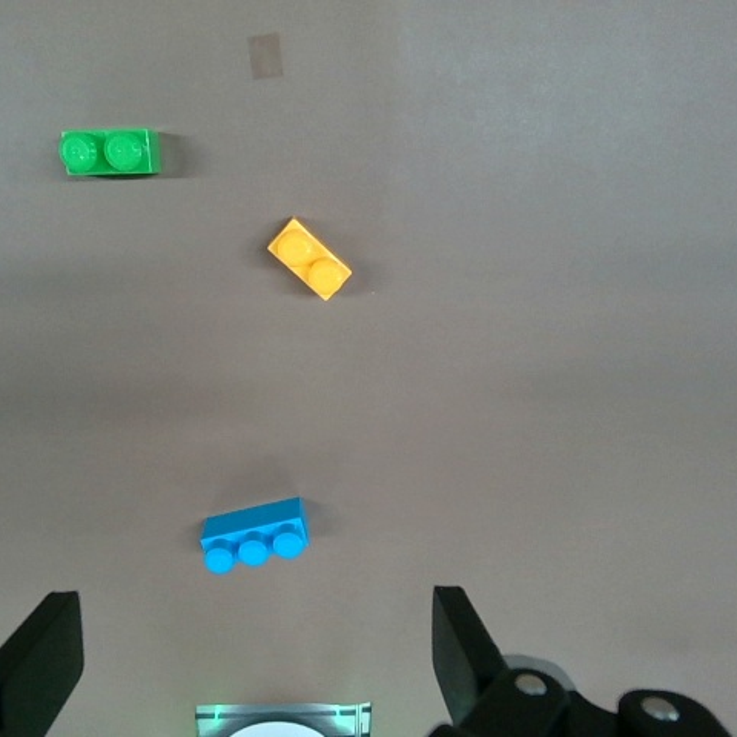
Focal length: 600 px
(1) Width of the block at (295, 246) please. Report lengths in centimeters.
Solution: around 3.1 cm
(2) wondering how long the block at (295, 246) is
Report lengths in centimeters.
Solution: around 6.2 cm
